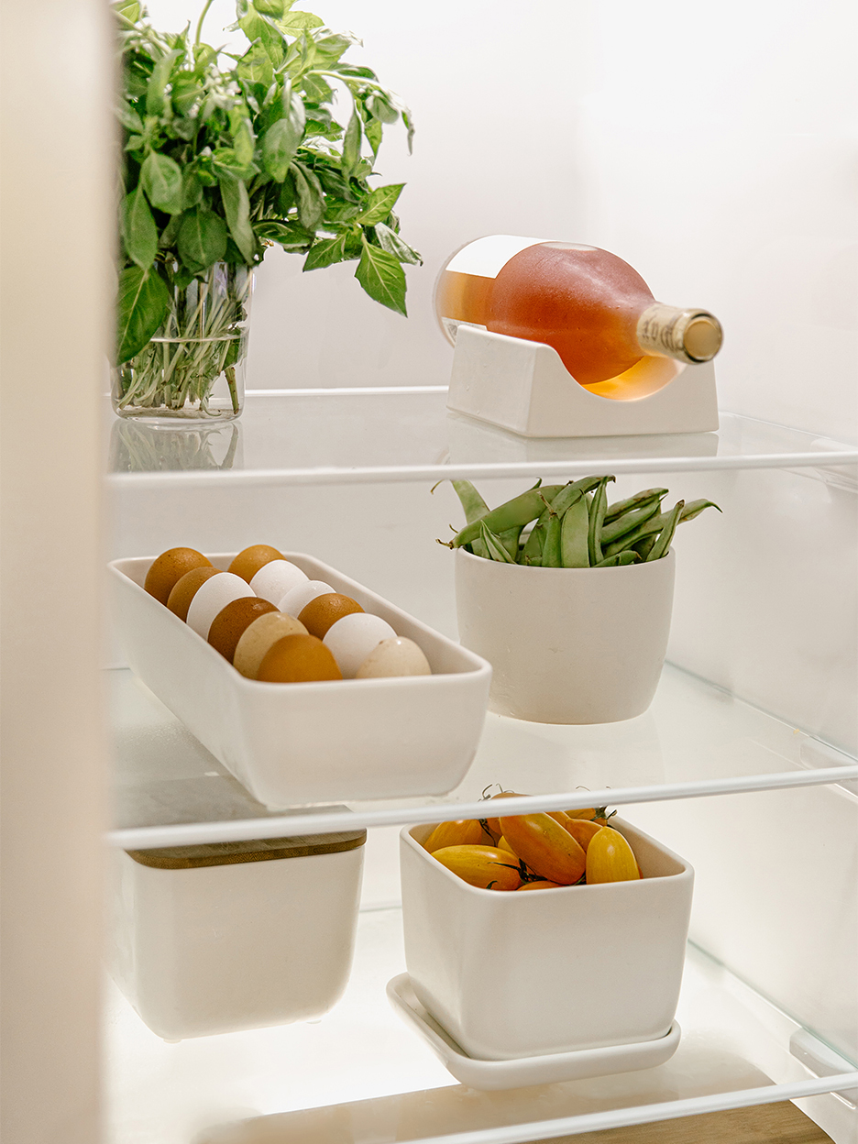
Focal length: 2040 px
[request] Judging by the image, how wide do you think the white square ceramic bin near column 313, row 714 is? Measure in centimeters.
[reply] approximately 13.3 centimeters
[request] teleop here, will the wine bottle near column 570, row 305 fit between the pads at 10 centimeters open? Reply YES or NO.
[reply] YES
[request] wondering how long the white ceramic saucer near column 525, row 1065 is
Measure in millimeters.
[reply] approximately 170 millimeters
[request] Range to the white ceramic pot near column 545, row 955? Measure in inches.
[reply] approximately 48.9 inches
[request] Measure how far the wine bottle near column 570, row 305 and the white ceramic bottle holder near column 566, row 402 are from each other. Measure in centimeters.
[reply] approximately 6.4 centimeters
